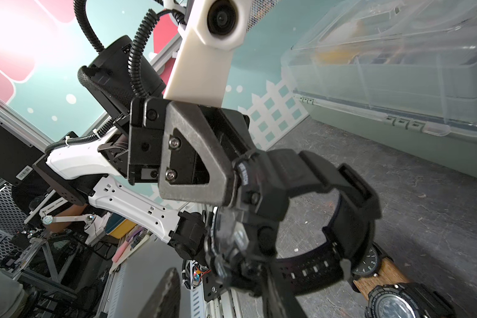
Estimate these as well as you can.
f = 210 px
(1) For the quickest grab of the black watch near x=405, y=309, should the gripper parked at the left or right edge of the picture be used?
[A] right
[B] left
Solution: A
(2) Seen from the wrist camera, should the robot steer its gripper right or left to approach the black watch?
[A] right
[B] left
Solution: A
